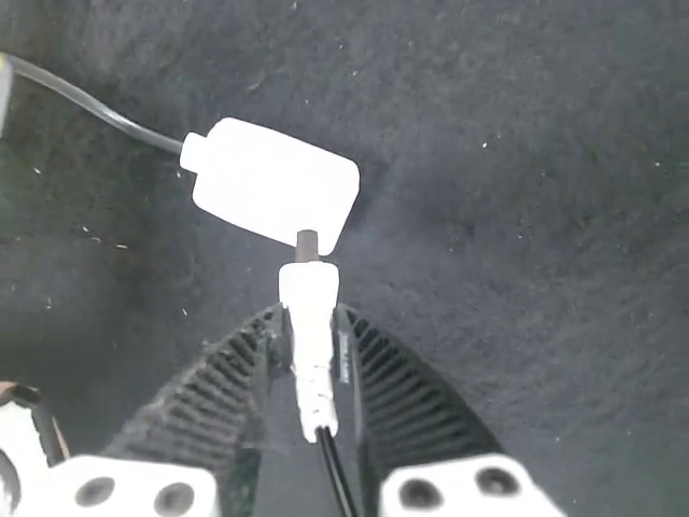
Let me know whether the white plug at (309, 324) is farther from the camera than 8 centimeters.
Yep
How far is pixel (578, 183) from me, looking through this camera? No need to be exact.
16 centimeters
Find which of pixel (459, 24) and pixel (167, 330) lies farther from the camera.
Pixel (167, 330)
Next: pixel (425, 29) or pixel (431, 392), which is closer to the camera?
Pixel (431, 392)
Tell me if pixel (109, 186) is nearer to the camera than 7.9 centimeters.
Nope
